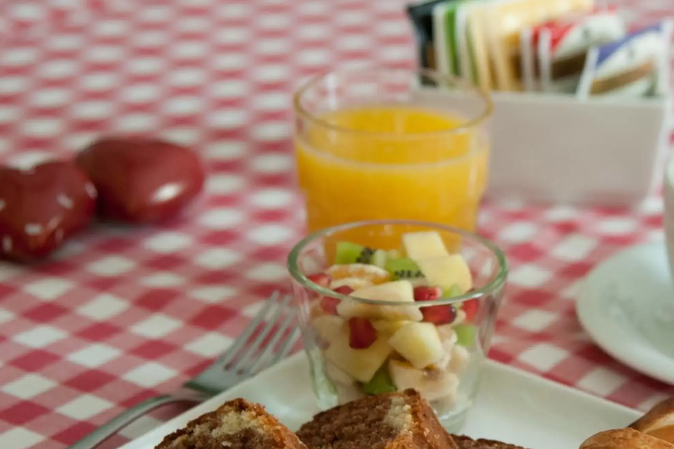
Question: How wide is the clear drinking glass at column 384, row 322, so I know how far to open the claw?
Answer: 7.2 centimetres wide.

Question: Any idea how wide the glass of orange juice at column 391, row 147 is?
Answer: Just about 7.9 centimetres.

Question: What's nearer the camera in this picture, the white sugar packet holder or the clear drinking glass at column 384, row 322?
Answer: The clear drinking glass is in front.

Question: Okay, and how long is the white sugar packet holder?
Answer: It's about 11.3 centimetres long.

